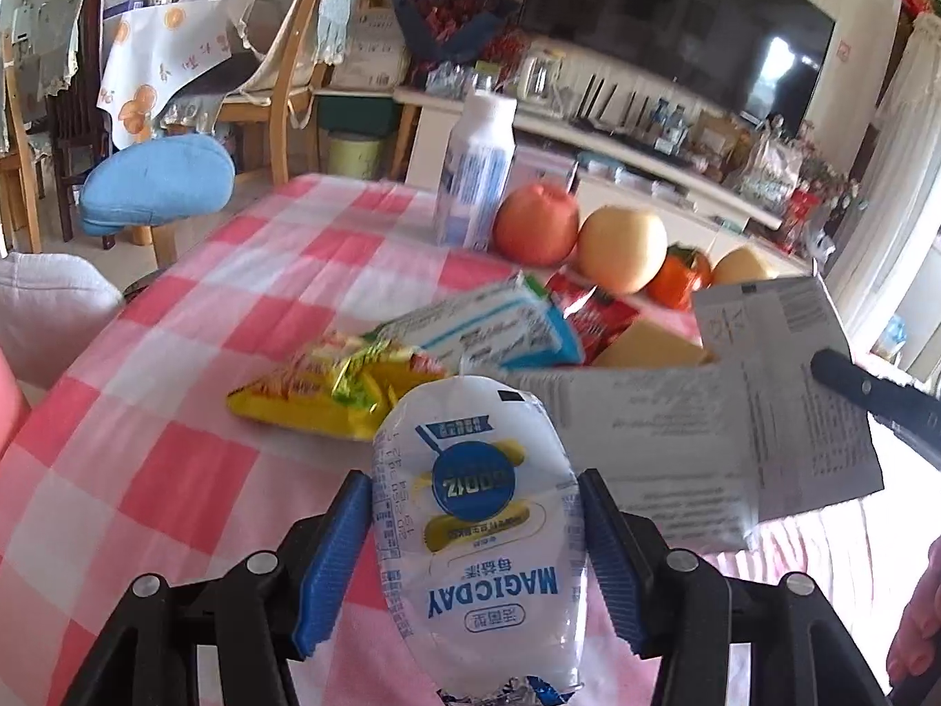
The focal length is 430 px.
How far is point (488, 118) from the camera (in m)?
0.278
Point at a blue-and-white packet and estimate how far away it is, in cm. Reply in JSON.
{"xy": [495, 325], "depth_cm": 20.9}
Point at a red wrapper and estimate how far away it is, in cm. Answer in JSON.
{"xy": [596, 315], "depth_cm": 26.3}
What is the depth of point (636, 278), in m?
0.341
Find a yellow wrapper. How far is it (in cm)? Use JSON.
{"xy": [331, 390], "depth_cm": 15.5}
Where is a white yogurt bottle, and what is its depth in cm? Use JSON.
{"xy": [475, 549], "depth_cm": 9.5}
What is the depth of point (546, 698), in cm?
7.7
